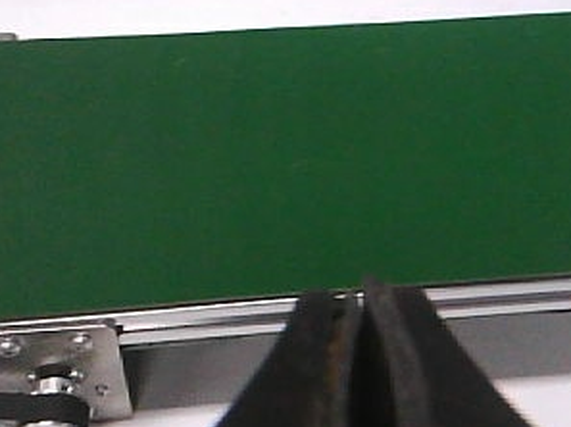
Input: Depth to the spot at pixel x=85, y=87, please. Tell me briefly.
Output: The camera sees the spot at pixel x=85, y=87 at a depth of 41.3 cm.
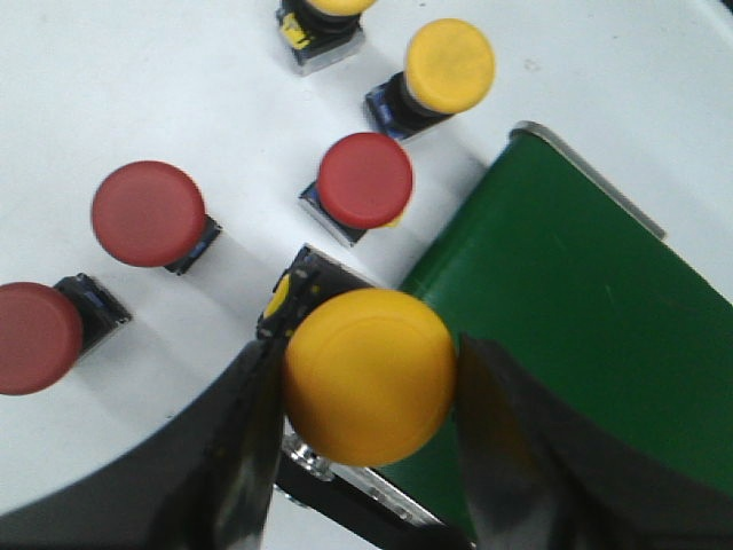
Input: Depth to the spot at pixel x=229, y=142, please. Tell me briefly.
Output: The camera sees the spot at pixel x=229, y=142 at a depth of 27.9 cm.
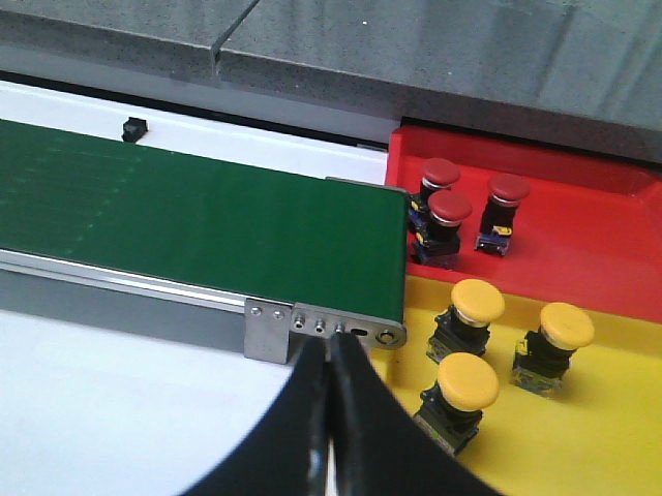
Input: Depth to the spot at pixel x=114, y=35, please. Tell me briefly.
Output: The camera sees the spot at pixel x=114, y=35 at a depth of 57.9 cm.
